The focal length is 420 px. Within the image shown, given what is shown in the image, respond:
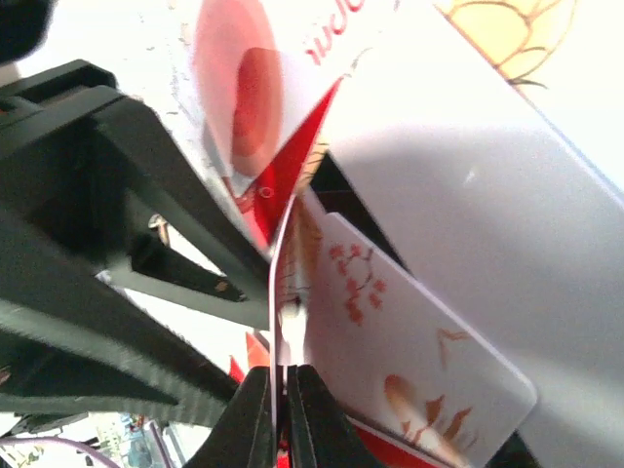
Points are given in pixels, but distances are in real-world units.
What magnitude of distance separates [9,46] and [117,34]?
0.152m

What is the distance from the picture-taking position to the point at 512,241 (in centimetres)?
6.2

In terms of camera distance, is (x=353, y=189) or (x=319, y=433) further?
(x=353, y=189)

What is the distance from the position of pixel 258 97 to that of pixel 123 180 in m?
0.046

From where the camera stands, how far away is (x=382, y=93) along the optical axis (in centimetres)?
7.5

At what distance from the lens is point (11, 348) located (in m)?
0.099

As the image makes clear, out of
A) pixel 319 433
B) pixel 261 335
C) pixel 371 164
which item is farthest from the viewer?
pixel 261 335

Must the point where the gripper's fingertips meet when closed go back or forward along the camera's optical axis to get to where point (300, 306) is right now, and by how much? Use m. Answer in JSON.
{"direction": "forward", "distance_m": 0.023}

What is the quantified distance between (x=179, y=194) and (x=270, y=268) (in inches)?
1.30

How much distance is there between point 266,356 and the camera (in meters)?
0.148

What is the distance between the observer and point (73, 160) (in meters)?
0.113

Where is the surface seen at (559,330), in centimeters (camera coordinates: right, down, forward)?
(3.4, 1.3, 6.0)

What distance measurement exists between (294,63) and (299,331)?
2.79 inches

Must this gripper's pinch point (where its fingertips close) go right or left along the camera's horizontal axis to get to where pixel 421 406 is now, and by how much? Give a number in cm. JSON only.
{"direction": "right", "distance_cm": 2.8}

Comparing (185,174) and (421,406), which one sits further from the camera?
(185,174)

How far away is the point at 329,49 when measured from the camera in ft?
0.272

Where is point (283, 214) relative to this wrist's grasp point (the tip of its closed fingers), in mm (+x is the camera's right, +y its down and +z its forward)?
(-2, -40, 18)

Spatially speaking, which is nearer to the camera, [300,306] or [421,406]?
[421,406]

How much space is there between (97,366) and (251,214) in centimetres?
6.2

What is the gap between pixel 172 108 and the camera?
173 mm

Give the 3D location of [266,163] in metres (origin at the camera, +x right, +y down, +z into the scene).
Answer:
(-0.013, -0.020, 0.115)

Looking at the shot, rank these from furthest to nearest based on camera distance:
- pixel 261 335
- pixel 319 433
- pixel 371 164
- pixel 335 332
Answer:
pixel 261 335
pixel 335 332
pixel 371 164
pixel 319 433

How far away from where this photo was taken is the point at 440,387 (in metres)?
0.082

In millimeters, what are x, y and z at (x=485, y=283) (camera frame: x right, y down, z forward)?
(27, 8, 68)

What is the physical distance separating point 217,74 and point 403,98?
0.076 metres

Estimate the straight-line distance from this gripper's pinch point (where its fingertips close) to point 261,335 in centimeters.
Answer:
5.7

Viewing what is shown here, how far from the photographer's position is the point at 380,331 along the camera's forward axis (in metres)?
0.092
